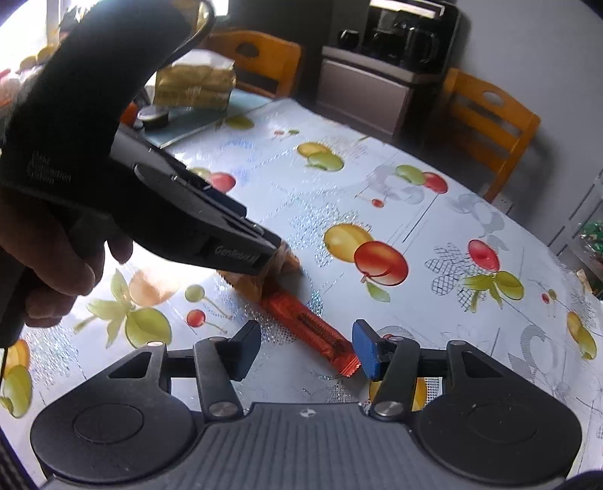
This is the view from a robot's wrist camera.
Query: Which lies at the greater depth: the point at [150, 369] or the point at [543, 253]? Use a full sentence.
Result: Between the point at [543, 253] and the point at [150, 369], the one that lies farther from the camera is the point at [543, 253].
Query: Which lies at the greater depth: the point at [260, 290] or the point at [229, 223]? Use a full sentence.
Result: Between the point at [229, 223] and the point at [260, 290], the one that lies farther from the camera is the point at [260, 290].
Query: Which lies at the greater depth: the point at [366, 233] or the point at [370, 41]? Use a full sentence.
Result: Between the point at [370, 41] and the point at [366, 233], the one that lies farther from the camera is the point at [370, 41].
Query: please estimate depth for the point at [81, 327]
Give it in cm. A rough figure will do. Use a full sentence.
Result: The distance between the lens and the point at [81, 327] is 20cm.
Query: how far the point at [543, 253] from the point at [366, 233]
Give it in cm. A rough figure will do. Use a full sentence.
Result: The Euclidean distance from the point at [543, 253] to the point at [366, 233] measures 33cm.
